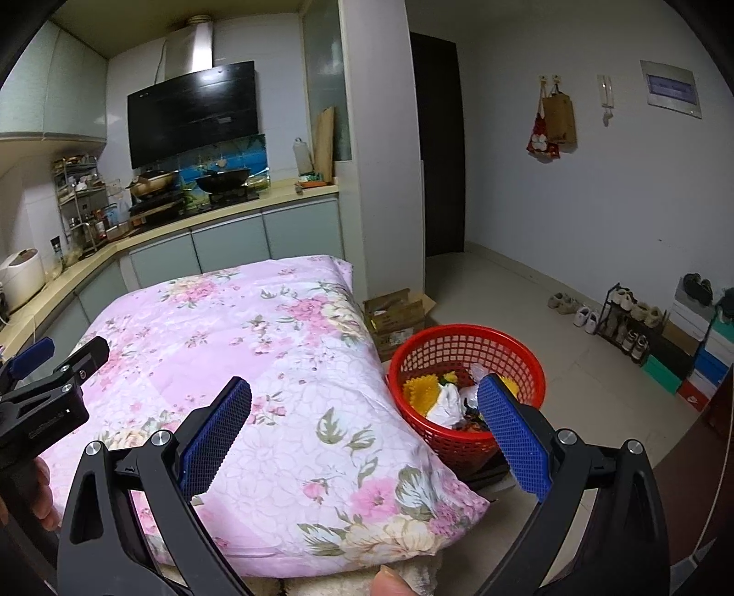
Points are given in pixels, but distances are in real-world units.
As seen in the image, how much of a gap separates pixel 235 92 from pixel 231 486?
1863 millimetres

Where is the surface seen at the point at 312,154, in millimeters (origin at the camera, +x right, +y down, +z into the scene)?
(-335, -947, 1633)

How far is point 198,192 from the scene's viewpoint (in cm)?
149.7

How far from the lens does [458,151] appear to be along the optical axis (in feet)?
6.969

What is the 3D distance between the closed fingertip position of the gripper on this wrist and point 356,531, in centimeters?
14.7

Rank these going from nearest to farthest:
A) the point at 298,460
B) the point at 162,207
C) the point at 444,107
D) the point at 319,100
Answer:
the point at 298,460 < the point at 162,207 < the point at 319,100 < the point at 444,107

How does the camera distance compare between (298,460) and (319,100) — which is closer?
(298,460)

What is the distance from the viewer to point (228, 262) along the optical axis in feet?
4.144

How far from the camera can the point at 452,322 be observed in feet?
5.153

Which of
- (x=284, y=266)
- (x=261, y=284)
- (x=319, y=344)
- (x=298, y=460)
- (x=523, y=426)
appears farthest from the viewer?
(x=284, y=266)

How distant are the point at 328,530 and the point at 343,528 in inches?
0.46

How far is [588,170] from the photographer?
121.0 centimetres

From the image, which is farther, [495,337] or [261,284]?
[261,284]

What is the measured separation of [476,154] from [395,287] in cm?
159.0

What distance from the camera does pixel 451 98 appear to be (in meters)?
1.870

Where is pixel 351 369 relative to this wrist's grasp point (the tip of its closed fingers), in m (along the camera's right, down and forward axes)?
(-0.017, 0.045, 0.204)

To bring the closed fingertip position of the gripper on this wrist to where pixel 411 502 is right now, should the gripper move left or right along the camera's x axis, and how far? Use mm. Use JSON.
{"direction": "right", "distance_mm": 38}

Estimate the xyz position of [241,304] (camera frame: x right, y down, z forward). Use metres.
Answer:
(-0.238, 0.006, 0.509)

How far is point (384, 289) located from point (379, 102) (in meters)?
0.869

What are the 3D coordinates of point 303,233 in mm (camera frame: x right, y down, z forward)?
(-307, -340, 1363)

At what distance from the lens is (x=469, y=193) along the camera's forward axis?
91.40 inches

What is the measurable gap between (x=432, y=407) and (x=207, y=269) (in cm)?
125.8

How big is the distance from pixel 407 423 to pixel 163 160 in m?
1.953

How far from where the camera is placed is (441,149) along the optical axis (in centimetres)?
206.5

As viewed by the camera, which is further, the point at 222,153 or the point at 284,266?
the point at 222,153

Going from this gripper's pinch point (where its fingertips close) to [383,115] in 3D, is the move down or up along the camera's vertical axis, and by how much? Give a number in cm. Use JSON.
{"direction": "up", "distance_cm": 80.6}

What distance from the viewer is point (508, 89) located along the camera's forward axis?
1.456 meters
